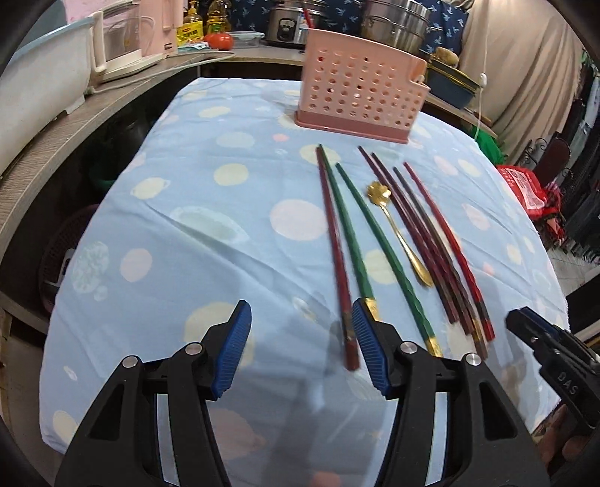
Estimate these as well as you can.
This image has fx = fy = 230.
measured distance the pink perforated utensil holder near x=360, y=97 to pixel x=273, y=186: 18.5 cm.
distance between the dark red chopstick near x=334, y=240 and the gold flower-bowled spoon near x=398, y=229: 6.9 cm.
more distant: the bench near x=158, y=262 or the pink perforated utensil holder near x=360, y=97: The pink perforated utensil holder.
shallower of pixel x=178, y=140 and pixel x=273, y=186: Pixel x=273, y=186.
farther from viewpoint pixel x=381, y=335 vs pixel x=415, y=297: Pixel x=415, y=297.
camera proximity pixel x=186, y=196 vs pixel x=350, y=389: Pixel x=350, y=389.
